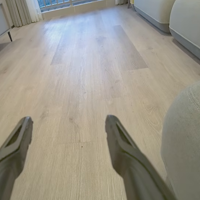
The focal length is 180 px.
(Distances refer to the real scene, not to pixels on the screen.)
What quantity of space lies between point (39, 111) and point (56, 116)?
13.1 centimetres

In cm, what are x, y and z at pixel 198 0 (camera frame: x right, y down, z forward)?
(59.5, -60.6, 120.6)

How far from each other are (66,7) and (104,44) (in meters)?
2.27

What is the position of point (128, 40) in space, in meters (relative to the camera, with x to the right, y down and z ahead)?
(0.273, -0.580, 1.848)

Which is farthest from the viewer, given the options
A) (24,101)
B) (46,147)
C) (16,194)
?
(24,101)

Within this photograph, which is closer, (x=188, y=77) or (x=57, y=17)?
(x=188, y=77)

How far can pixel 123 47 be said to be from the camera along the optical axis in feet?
5.64

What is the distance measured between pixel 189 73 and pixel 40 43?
1.72 meters

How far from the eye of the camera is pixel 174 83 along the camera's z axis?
1.13m

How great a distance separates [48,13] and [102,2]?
108.7cm

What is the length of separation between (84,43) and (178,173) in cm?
174.1

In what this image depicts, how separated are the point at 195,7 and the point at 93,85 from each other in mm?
783

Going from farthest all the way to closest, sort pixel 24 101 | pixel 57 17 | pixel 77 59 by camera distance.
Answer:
pixel 57 17
pixel 77 59
pixel 24 101

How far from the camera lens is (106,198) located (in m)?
0.62

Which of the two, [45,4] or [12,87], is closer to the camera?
[12,87]

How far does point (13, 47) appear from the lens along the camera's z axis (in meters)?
2.30

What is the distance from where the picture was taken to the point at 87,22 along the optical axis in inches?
108.77

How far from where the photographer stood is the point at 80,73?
139.2cm

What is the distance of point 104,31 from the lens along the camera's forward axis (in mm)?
2204

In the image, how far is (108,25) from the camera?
241.0 cm

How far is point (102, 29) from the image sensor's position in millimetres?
2337

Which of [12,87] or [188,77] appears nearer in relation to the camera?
[188,77]

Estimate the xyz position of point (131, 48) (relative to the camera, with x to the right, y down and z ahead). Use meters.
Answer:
(0.262, -0.448, 1.657)
